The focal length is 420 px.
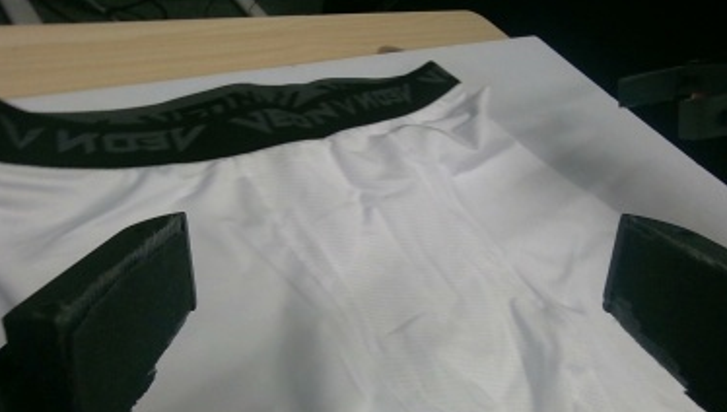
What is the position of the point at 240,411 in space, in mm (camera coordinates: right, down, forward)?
(-48, 79, 163)

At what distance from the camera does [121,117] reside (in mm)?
231

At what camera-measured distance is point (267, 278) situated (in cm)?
20.2

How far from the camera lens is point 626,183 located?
0.393 m

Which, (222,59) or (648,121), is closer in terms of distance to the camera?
(222,59)

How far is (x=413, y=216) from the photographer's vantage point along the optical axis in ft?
0.856

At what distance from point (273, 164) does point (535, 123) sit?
277 mm

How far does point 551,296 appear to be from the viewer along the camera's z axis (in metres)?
0.259

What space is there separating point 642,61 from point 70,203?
701 mm

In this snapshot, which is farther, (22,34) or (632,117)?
(632,117)

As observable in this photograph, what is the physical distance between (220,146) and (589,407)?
0.242m

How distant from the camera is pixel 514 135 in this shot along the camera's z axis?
38.0 centimetres

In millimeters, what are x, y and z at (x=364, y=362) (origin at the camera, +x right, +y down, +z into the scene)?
(0, 71, 192)

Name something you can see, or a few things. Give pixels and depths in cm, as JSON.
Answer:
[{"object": "waistband", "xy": [203, 127], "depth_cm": 24.6}]

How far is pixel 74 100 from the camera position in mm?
228

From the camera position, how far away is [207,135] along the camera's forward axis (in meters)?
0.244

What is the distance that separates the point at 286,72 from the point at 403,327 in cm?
20.7
